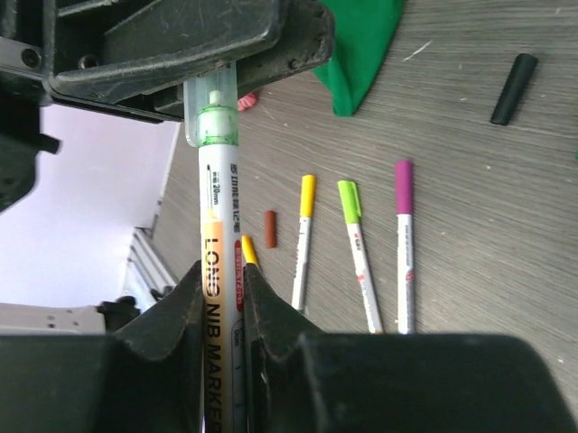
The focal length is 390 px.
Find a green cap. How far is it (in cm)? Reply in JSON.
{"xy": [347, 187], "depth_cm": 34.6}
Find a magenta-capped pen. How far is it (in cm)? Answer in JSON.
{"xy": [405, 270], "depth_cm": 29.4}
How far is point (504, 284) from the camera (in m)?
0.24
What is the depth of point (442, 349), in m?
0.03
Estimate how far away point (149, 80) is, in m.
0.11
